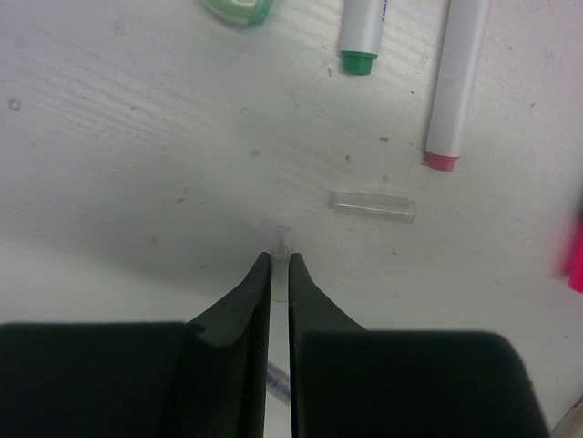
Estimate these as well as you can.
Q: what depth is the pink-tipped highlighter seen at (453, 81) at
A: ~12.5 centimeters
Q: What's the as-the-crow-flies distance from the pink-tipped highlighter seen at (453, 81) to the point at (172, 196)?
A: ~11.4 centimeters
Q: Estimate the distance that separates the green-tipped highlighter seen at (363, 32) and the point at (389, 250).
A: ~8.9 centimeters
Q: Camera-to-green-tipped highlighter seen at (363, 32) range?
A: ~11.5 centimeters
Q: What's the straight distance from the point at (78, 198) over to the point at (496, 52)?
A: ~16.9 centimeters
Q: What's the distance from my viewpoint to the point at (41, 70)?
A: ~12.1 centimeters
